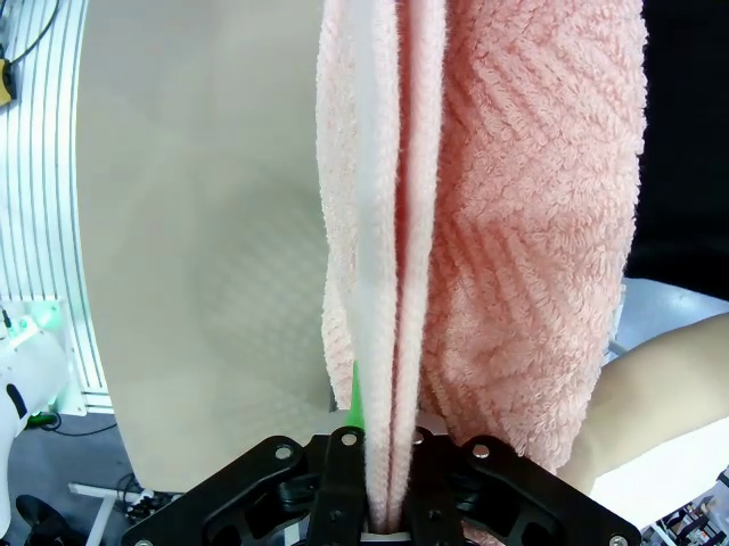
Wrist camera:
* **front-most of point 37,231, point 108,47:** Point 108,47
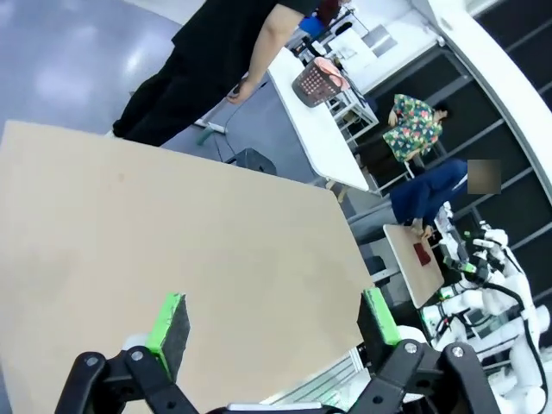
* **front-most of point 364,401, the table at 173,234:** Point 364,401
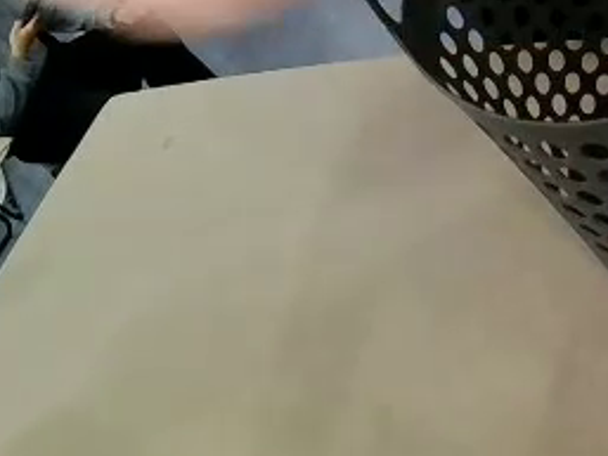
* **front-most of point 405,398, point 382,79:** Point 405,398
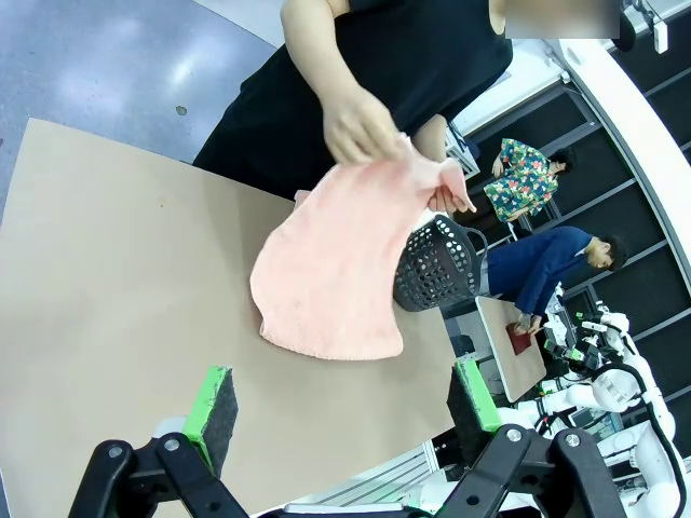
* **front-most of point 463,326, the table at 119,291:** The table at 119,291
